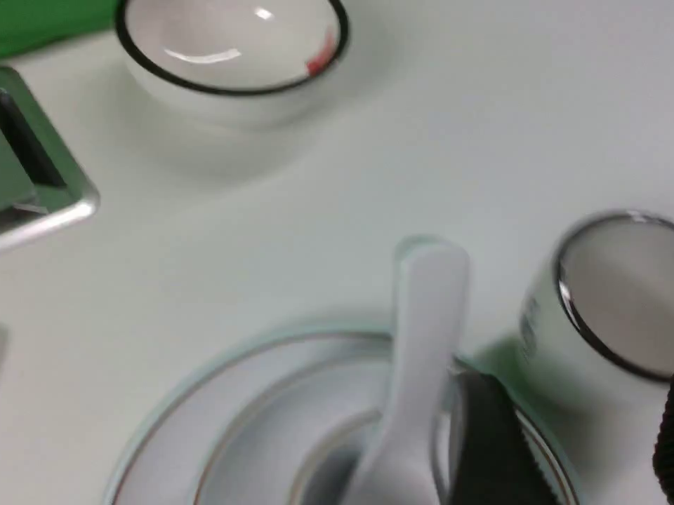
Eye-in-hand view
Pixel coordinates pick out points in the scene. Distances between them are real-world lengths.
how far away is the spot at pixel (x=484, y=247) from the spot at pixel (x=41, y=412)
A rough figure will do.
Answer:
0.21 m
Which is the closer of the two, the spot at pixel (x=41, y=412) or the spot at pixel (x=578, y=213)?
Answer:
the spot at pixel (x=41, y=412)
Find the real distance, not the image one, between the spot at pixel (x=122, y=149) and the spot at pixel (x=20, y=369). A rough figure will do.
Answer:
0.12 m
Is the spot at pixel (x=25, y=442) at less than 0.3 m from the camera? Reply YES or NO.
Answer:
YES
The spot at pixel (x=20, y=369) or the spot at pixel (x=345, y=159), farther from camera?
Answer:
the spot at pixel (x=345, y=159)
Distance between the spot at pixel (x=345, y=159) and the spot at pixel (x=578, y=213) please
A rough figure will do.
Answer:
0.13 m
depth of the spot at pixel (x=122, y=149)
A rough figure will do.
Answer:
0.32 m
